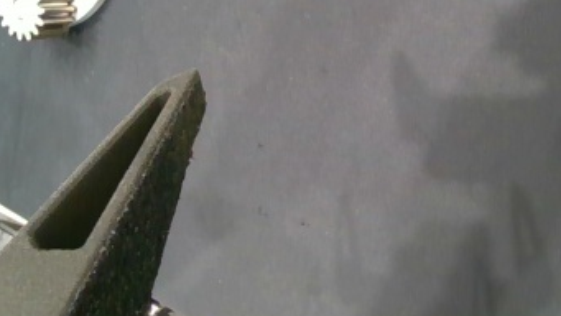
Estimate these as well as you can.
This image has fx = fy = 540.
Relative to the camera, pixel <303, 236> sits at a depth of 14in.
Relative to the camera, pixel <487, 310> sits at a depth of 13in.
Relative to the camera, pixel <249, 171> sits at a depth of 15in.
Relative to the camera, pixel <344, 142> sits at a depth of 13in.
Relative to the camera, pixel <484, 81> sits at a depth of 11in.
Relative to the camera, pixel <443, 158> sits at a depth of 12in.
